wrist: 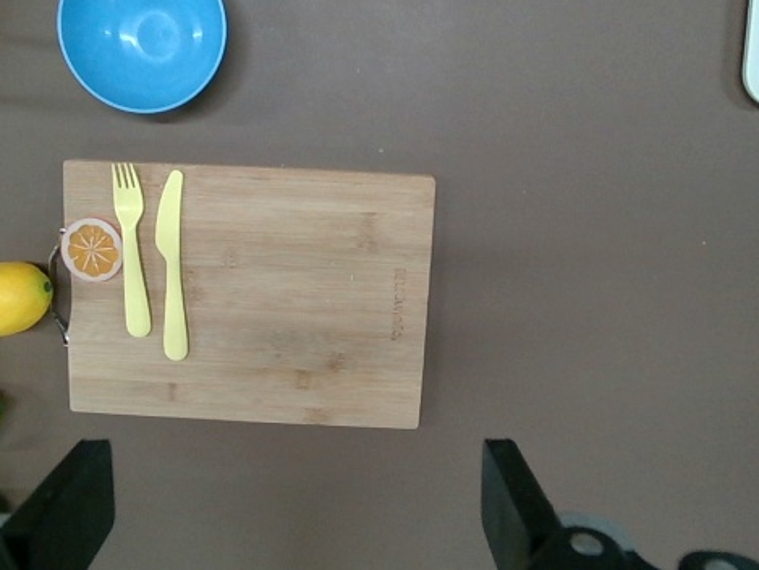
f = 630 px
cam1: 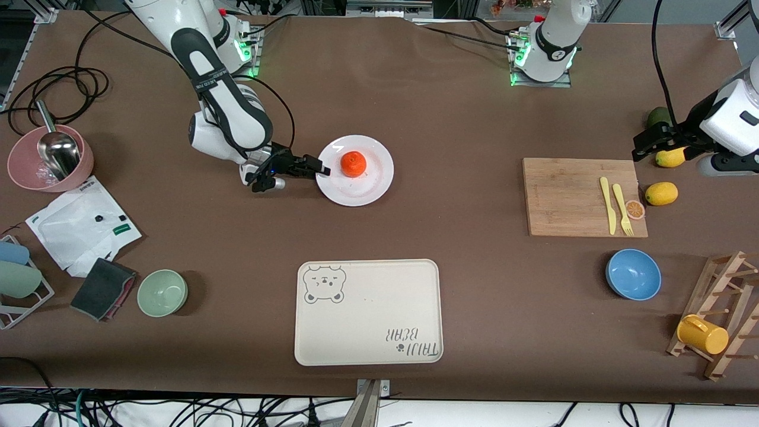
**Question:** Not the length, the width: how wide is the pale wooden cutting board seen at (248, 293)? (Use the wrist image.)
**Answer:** It's about 0.237 m across.

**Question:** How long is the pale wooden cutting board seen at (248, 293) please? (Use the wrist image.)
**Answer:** Around 0.341 m, longest side.

